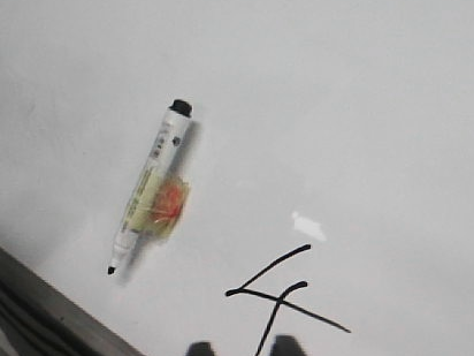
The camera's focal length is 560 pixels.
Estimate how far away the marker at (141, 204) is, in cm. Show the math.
Real size: about 12.7 cm
Opposite edges: (114, 271), (184, 101)
Size in the image = sqrt((184 - 114)^2 + (271 - 101)^2) = 184 px
Depth = focal length * real size / size in the image = 560 * 12.7 / 184 = 38.7 cm
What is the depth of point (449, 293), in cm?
27.4
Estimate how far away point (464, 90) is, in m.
0.279
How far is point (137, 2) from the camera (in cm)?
43.9
